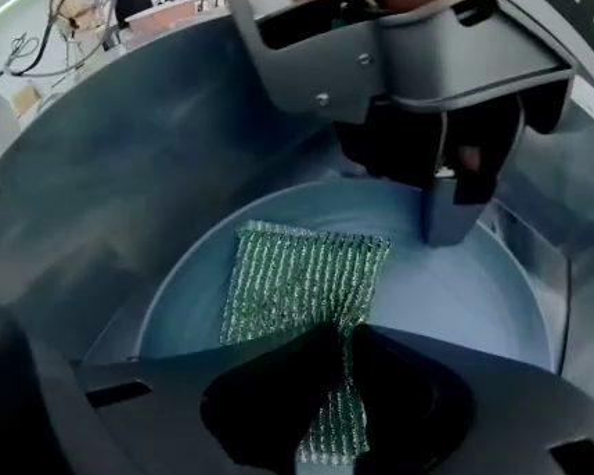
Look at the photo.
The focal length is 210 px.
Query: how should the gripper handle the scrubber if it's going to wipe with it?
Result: Keep a firm pinch on the bunched part and press the loose flap flat against the surface as it moves.
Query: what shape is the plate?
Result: round and fairly flat
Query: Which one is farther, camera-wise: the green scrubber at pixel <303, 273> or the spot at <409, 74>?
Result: The green scrubber at pixel <303, 273> is further away.
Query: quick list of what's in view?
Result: green scrubber, blue-grey plate, gripper jaws, grey metal hardware, background clutter
